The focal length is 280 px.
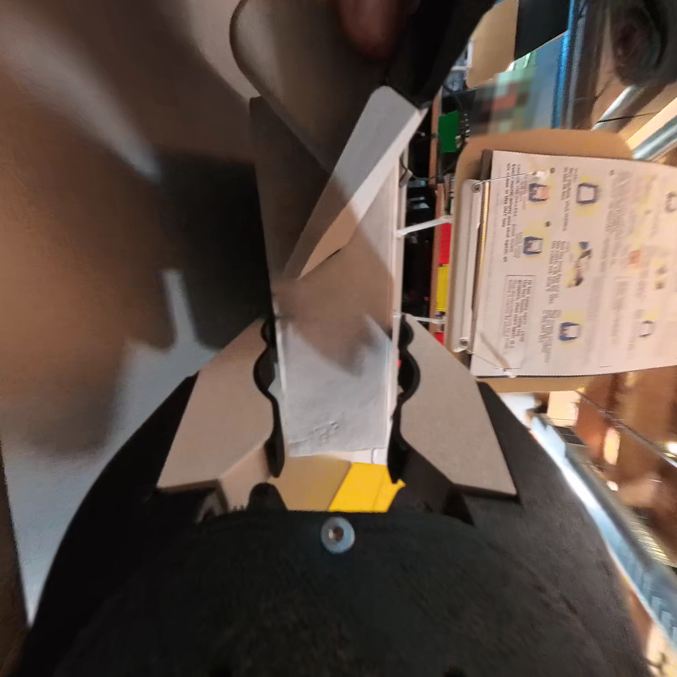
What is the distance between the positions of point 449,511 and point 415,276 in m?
2.141

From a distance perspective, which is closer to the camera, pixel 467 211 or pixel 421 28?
pixel 421 28

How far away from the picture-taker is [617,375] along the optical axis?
14.691 feet

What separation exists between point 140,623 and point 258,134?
131mm

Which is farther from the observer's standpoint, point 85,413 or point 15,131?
point 85,413

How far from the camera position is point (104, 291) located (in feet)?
0.336

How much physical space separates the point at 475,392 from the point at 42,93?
0.512 ft

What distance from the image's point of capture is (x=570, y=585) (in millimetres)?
47

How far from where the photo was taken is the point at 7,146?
0.256 feet

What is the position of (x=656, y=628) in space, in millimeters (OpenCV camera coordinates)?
(3716, 3398, 3324)

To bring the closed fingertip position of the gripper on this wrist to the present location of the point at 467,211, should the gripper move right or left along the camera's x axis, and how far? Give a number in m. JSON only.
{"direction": "right", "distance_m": 0.158}

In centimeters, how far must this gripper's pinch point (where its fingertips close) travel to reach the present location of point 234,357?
6.8

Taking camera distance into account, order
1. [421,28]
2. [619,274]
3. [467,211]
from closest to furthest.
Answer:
[421,28]
[467,211]
[619,274]

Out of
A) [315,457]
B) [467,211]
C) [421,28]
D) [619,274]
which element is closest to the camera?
[421,28]

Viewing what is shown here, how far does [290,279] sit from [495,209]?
0.343 meters

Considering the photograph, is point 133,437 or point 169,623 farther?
point 133,437

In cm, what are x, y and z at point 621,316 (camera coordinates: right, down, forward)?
(40.1, -3.1, 40.2)

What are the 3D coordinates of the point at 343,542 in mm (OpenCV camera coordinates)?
(1, 37, 52)

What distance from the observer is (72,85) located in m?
0.090

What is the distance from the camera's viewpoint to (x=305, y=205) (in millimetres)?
110

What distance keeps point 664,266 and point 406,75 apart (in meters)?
0.565

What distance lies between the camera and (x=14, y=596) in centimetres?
8.6

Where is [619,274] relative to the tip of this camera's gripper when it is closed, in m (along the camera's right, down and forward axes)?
(0.385, -0.074, 0.237)

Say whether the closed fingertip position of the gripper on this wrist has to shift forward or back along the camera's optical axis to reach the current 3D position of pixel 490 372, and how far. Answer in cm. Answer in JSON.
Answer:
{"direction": "forward", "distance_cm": 23.8}

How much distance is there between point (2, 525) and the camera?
0.082 m

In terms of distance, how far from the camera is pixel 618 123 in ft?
11.212

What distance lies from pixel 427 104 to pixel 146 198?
10.8 cm
